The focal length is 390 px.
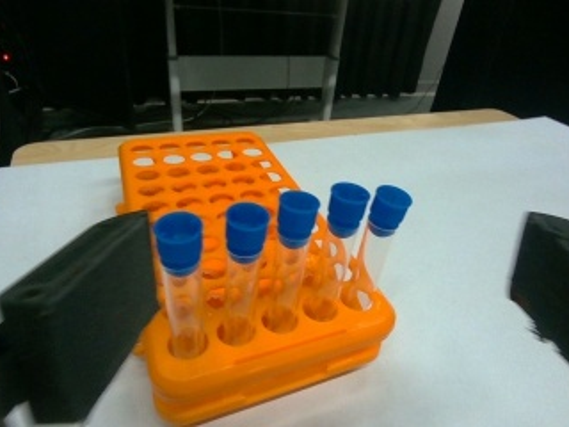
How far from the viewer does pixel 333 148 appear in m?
0.47

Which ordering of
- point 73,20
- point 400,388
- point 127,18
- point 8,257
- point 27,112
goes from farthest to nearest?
point 127,18
point 27,112
point 73,20
point 8,257
point 400,388

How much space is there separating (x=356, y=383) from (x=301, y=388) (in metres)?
0.03

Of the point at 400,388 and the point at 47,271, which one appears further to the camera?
the point at 400,388

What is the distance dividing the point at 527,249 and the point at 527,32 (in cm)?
140.2

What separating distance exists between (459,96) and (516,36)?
30.3 centimetres

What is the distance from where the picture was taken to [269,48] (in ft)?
6.73

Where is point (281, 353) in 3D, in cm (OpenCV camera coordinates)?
(-0.1, 6.5, 17.9)

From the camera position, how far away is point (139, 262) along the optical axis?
0.259 feet

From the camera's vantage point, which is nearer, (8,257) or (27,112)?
(8,257)

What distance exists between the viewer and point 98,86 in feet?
5.29

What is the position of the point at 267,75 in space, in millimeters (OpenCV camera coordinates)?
(-78, -649, 1822)

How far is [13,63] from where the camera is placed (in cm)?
167.6

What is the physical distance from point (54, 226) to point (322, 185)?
0.793 feet

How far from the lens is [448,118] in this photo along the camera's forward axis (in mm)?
674

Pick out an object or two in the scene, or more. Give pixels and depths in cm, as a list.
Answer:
- rack (276, 351): 17.9 cm
- tubes (297, 255): 16.0 cm

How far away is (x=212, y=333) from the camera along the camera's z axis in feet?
0.60

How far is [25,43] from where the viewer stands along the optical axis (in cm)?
165.5
